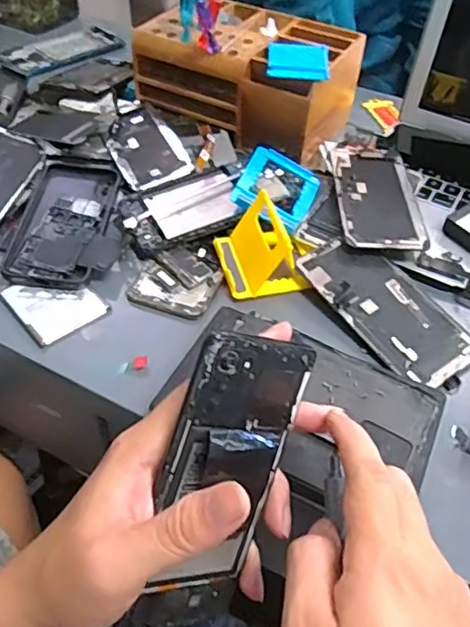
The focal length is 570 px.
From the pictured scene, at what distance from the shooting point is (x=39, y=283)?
1.544ft

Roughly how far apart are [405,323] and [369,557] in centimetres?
24.2

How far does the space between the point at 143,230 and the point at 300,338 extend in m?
0.18

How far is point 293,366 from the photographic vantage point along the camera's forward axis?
0.29m

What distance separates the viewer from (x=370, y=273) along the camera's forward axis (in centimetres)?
48.2

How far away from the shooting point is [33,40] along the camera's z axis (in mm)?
788

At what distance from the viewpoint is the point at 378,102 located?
0.71 meters

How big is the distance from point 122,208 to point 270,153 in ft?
0.51

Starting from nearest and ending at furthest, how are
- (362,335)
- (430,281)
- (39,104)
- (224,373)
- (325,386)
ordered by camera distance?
(224,373), (325,386), (362,335), (430,281), (39,104)

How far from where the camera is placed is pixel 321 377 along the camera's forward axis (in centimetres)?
40.7

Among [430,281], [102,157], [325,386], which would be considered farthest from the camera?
[102,157]

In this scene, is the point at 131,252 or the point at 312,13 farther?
the point at 312,13

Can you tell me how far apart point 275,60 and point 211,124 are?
0.10m

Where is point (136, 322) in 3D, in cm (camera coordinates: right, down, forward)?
(-7.8, 0.7, 45.8)

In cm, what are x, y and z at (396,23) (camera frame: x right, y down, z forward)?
(25.9, -46.5, 90.3)

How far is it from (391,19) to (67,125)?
0.59 metres

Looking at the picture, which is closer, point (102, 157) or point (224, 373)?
point (224, 373)

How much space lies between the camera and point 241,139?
1.989 ft

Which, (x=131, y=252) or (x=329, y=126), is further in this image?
(x=329, y=126)

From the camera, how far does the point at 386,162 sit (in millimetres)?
575

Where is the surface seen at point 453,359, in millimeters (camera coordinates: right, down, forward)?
(166, 35, 436)

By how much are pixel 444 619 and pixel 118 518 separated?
0.14 m

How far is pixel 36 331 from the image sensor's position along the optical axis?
0.45 m
